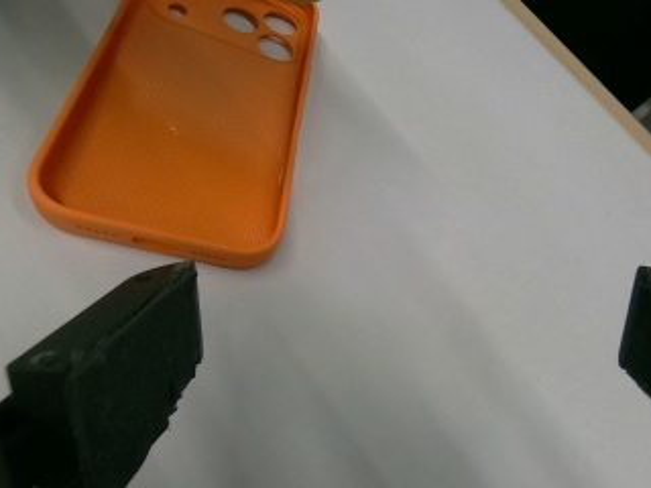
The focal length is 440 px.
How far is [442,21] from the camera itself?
0.953 ft

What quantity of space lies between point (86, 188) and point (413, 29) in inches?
8.47

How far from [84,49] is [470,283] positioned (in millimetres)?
176

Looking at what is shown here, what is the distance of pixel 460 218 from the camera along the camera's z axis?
0.20 metres

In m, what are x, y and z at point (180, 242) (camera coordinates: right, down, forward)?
(-0.044, 0.000, 0.139)

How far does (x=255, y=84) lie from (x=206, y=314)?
10.4 cm

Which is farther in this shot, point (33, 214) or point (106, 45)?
point (106, 45)

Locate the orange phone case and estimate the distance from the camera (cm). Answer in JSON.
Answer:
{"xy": [178, 131], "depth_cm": 16.6}

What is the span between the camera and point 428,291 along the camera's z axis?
17.2 centimetres

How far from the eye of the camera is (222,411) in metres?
0.13

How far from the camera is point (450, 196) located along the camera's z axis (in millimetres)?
205

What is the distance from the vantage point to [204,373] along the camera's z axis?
0.428 feet

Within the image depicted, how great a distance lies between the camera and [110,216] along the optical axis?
0.14 metres

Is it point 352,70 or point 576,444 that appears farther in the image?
point 352,70

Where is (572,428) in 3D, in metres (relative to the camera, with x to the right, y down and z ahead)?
(0.096, 0.072, 0.163)

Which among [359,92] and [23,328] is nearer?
[23,328]

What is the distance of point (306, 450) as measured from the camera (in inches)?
5.07

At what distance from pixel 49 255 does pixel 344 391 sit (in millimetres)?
95
